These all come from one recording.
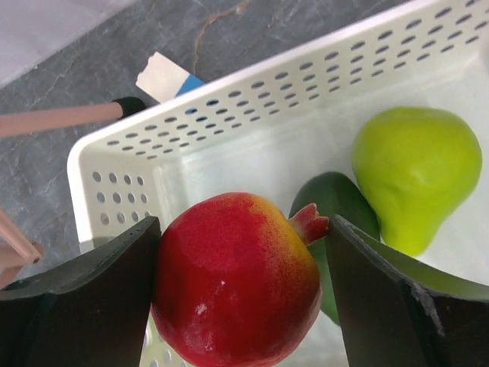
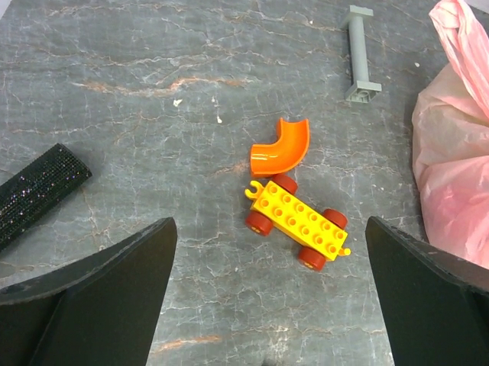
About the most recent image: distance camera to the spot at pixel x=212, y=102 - 14.3 in
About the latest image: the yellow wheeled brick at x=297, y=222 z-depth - 12.5 in
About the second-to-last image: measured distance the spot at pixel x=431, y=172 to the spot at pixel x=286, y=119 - 4.6 in
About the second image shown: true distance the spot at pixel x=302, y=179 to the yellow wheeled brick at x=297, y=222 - 2.4 in
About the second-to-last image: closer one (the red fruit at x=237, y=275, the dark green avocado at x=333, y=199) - the red fruit
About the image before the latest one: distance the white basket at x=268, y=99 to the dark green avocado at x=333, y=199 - 3.1 in
